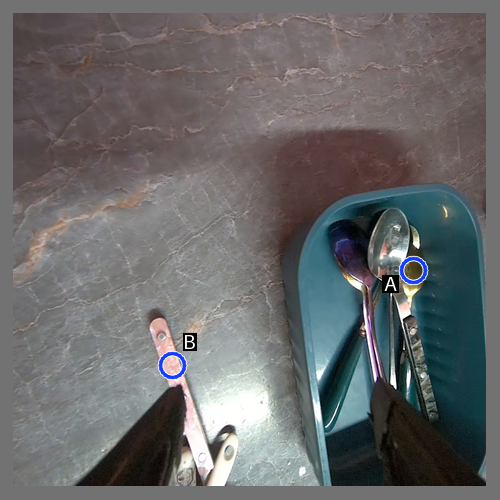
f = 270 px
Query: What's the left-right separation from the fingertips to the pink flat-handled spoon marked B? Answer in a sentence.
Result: The lateral offset of the pink flat-handled spoon marked B from the gripper fingertips is 0.077 metres left.
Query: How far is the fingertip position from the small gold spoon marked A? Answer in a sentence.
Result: The Euclidean distance from the gripper fingertips to the small gold spoon marked A is 0.201 metres.
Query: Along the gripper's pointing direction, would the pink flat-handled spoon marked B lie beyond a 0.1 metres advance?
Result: No.
